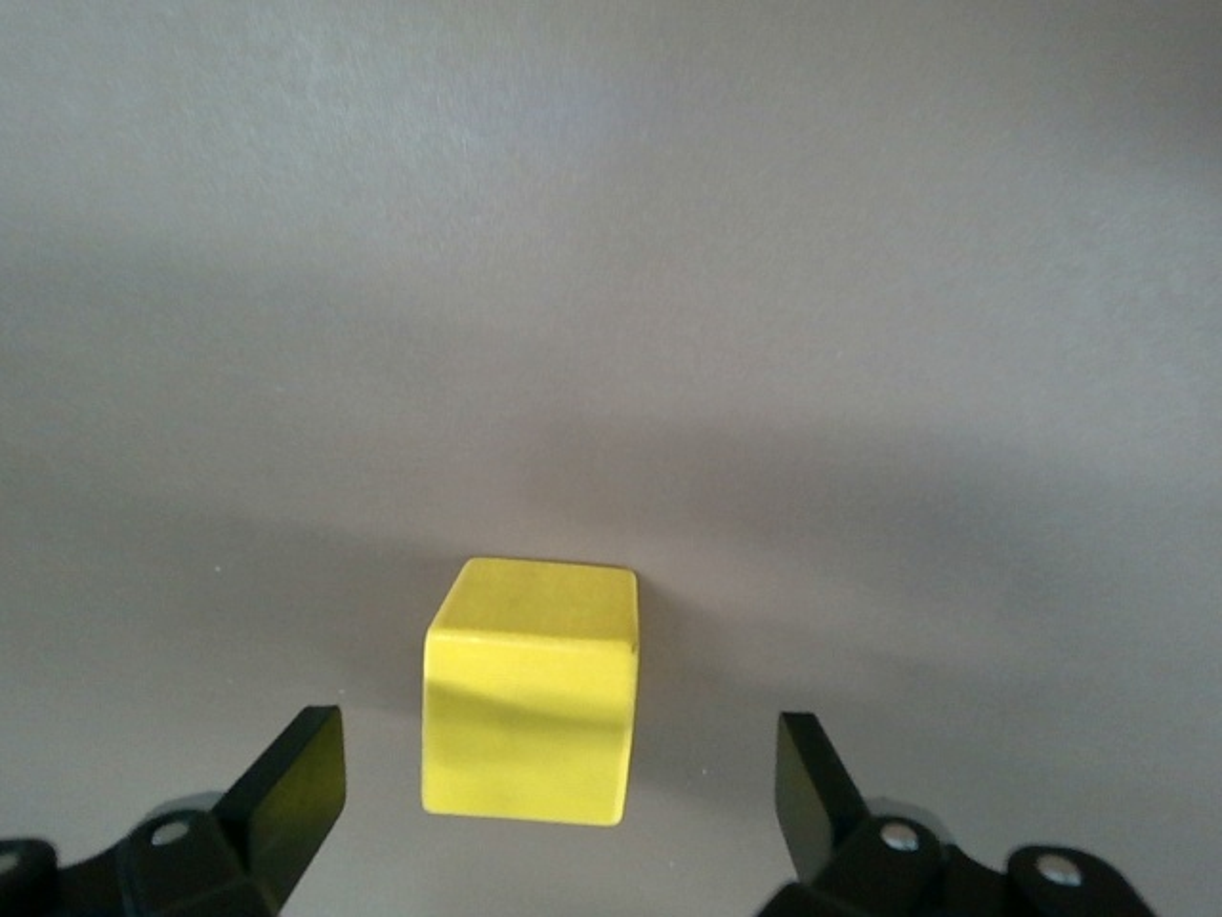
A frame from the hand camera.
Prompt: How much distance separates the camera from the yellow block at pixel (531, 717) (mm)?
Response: 173 millimetres

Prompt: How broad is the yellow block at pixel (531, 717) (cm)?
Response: 5.0 centimetres

